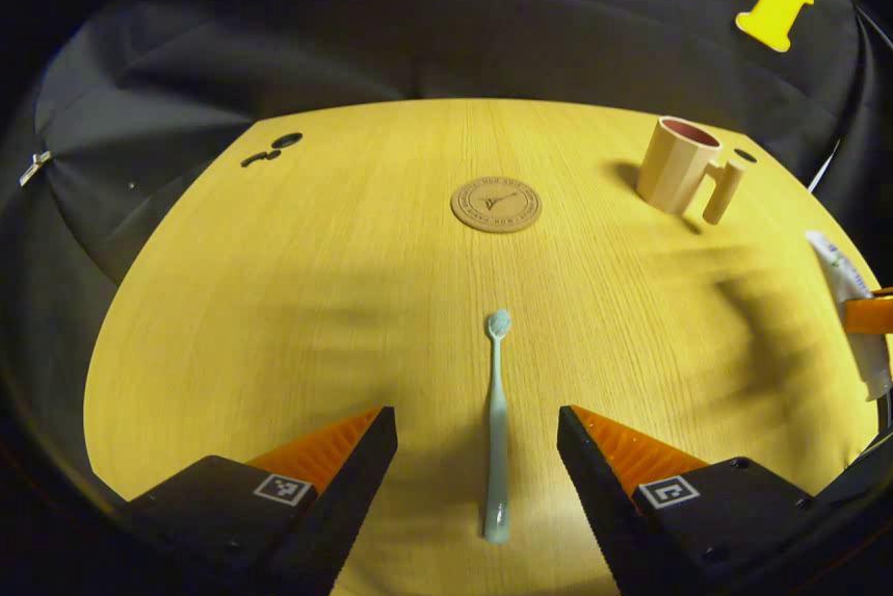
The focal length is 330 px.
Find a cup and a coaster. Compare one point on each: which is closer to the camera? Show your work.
Cup: pixel (682, 148), depth ≈ 27.4 cm
Coaster: pixel (497, 203), depth ≈ 32.9 cm
Comparison: 27.4 < 32.9
Closer: cup
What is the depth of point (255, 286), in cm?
24.5
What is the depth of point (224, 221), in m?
0.30
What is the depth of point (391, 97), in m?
0.51
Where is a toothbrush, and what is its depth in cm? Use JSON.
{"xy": [497, 322], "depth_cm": 23.5}
